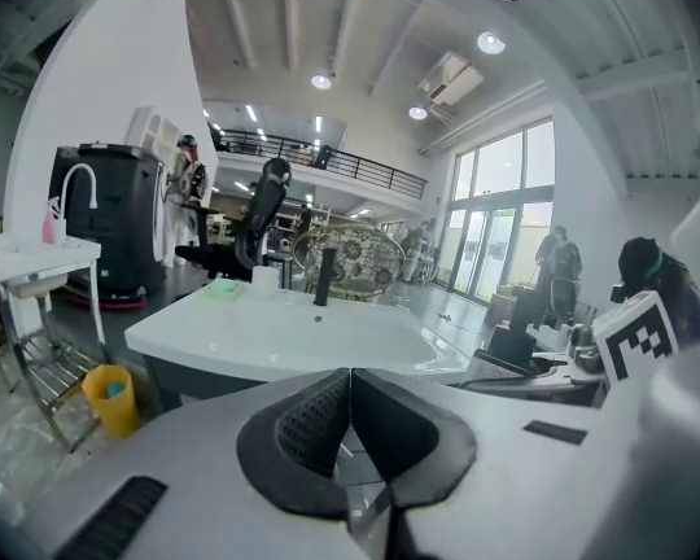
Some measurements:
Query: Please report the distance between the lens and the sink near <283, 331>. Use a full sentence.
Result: The sink near <283, 331> is at a depth of 0.397 metres.
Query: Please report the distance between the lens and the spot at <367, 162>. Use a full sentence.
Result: The spot at <367, 162> is at a depth of 5.474 metres.
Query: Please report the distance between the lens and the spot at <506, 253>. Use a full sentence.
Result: The spot at <506, 253> is at a depth of 3.566 metres.
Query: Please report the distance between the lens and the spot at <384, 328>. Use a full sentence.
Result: The spot at <384, 328> is at a depth of 0.535 metres.
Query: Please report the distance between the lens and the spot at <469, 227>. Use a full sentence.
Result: The spot at <469, 227> is at a depth of 4.582 metres.
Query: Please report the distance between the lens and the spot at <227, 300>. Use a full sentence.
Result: The spot at <227, 300> is at a depth of 0.461 metres.
